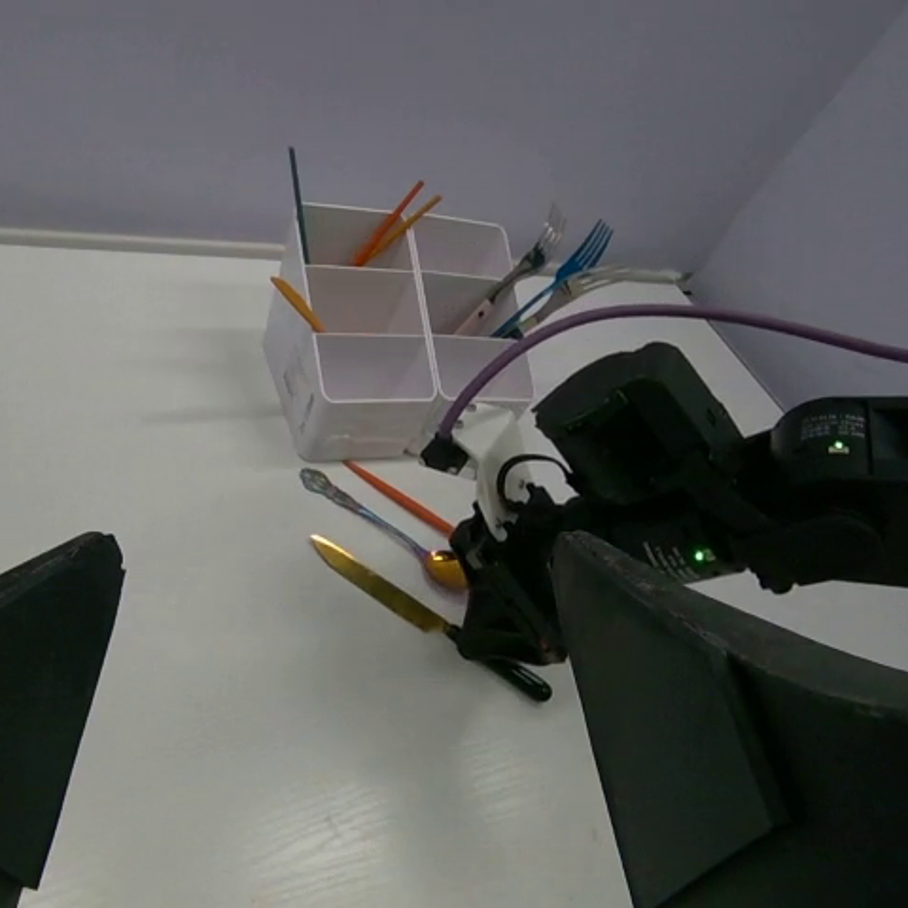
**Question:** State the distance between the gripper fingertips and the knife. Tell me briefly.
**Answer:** About 37.4 centimeters straight-line.

